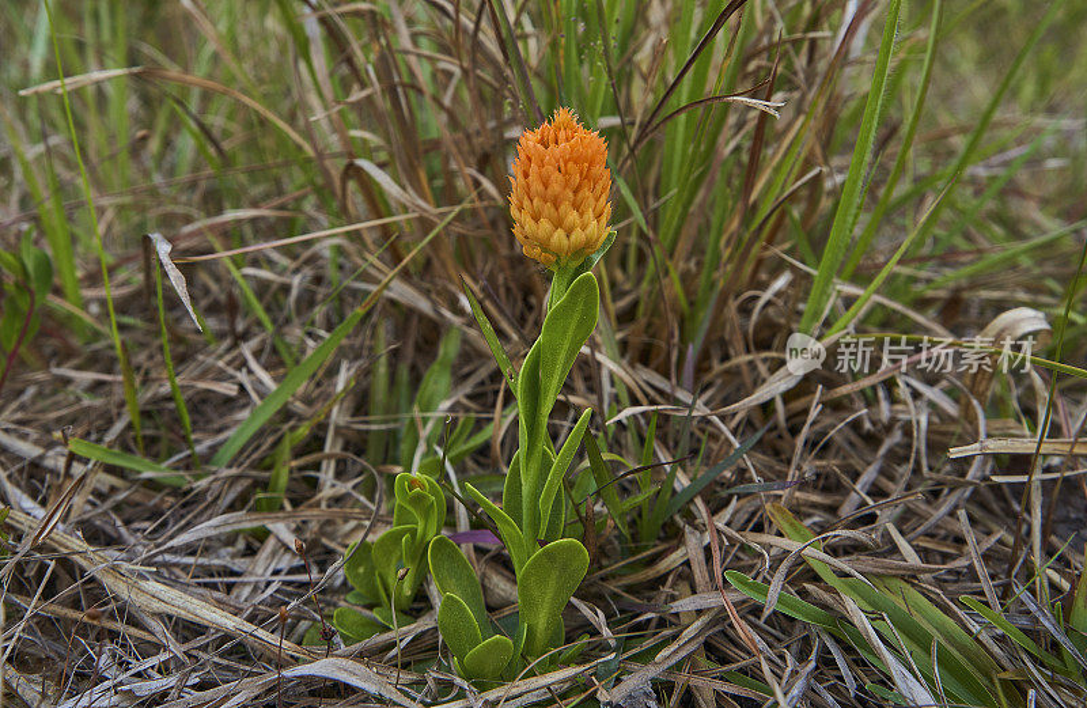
Q: For this image, determine the depth of the wildflower plant near (538,468). Measure in millimeters.
A: 211 millimeters
Q: Compute the real length of the wildflower plant near (538,468). Measure in millimeters.
A: 120 millimeters
